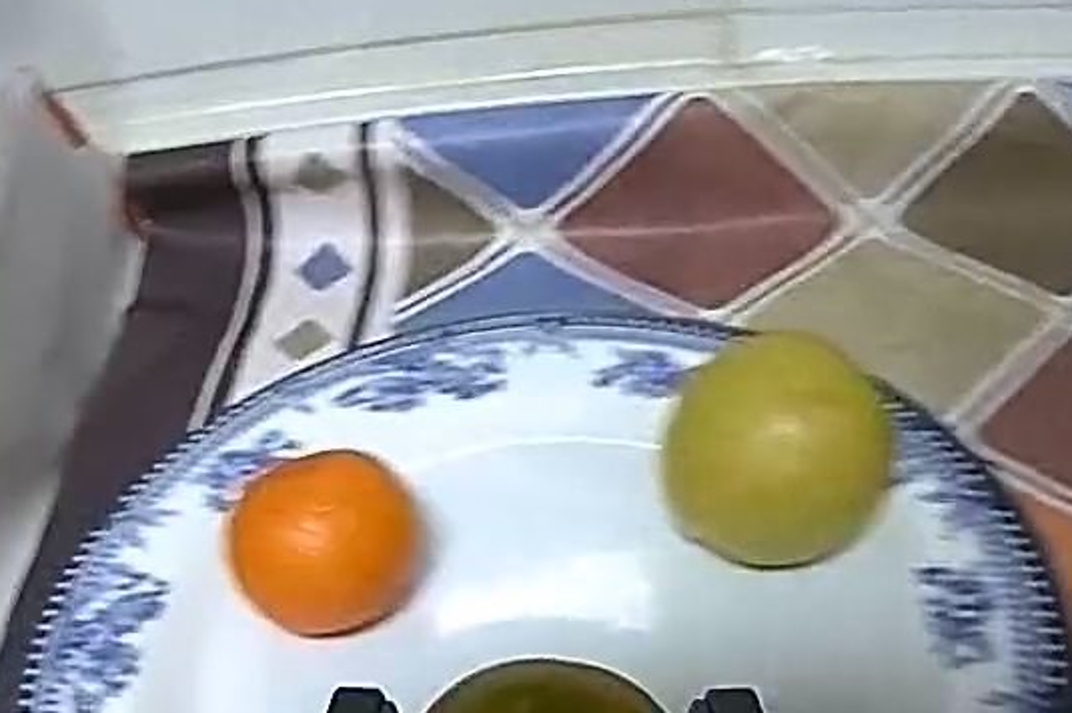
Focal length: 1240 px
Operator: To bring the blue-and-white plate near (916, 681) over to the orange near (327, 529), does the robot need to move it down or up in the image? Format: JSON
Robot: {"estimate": "up"}
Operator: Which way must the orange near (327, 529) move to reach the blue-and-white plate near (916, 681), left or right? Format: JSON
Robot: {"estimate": "right"}
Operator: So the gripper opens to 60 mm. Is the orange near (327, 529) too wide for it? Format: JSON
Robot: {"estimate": false}
